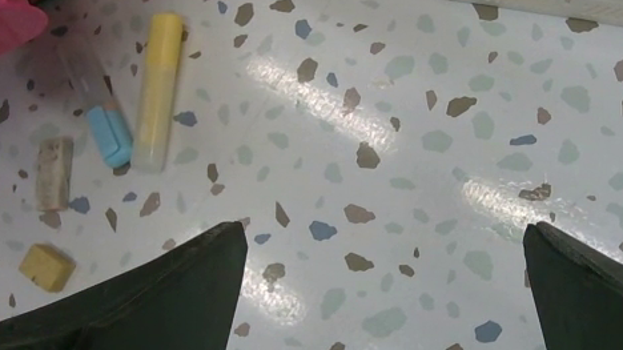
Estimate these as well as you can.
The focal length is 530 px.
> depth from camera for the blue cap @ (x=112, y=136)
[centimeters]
37.3 cm
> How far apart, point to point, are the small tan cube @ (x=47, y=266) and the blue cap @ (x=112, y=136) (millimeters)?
103 mm
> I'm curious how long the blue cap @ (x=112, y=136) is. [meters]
0.047 m
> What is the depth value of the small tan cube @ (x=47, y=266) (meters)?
0.367 m
